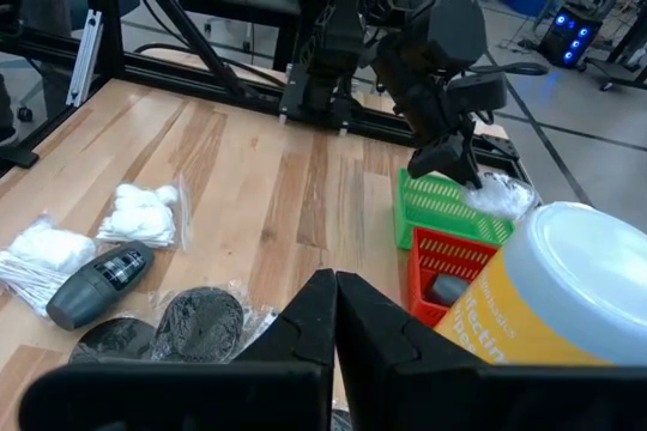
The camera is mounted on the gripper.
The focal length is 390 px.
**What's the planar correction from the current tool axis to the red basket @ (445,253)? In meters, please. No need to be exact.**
0.17 meters to the right; 0.15 meters down

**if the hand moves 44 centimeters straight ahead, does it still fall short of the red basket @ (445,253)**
Nope

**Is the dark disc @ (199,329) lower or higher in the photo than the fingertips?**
Lower

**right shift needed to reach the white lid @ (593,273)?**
Yep

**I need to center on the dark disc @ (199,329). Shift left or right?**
Left

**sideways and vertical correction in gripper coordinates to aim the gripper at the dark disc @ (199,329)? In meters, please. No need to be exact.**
0.10 meters to the left; 0.16 meters down

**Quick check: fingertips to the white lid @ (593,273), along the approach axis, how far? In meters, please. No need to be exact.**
~0.10 meters

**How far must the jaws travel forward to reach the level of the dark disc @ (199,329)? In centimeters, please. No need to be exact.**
~20 centimeters

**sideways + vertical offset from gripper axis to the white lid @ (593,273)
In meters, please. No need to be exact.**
0.15 meters to the right; 0.05 meters down

